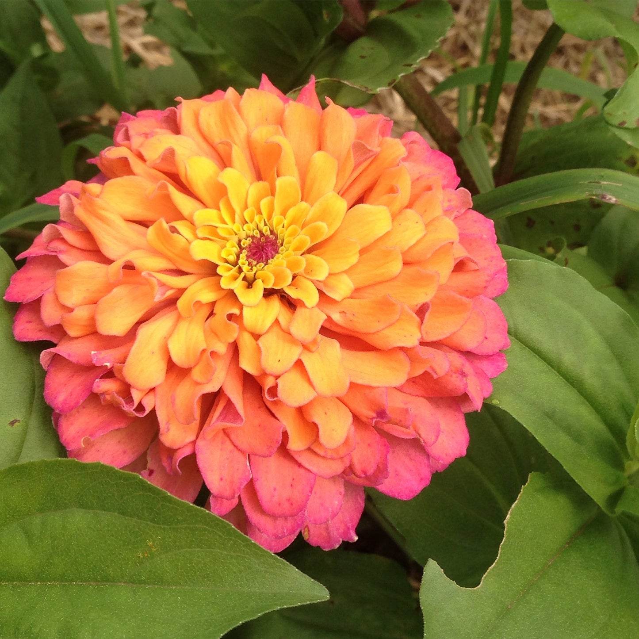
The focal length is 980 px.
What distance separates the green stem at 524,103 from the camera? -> 296 mm.
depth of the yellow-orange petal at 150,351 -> 187 mm.
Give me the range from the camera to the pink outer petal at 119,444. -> 198 mm.
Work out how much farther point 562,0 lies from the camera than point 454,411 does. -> 41 mm.
